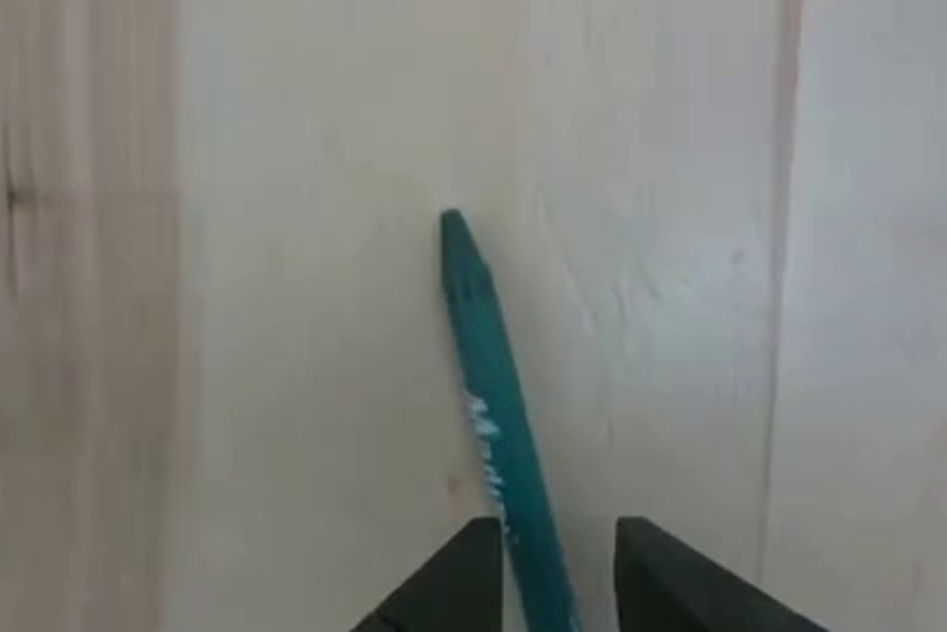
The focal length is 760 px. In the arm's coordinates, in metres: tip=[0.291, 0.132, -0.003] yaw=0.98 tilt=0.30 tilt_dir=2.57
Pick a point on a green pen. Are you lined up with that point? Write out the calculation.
Green pen: pixel (500, 437)
Where the gripper would land: (556, 539)
Gap right in the image ≈ -0.008 m
Gap up in the image ≈ 0.015 m
Image right, in the arm's axes = (cos(yaw), sin(yaw)) = (cos(0.98), sin(0.98)) = (0.557, 0.830)
Image up, in the arm's axes = (-sin(yaw), cos(yaw)) = (-0.830, 0.557)
Move = gap right * image right + gap up * image up = -0.008 * (0.557, 0.830) + 0.015 * (-0.830, 0.557) = (-0.017, 0.002) m
New position = tip + move = (0.291, 0.132) + (-0.017, 0.002) = (0.274, 0.134) m
Length of the move = sqrt((-0.017)^2 + 0.002^2) = 0.017 m
Lined up (within 0.02 m)? 0.017 < 0.02, so yes
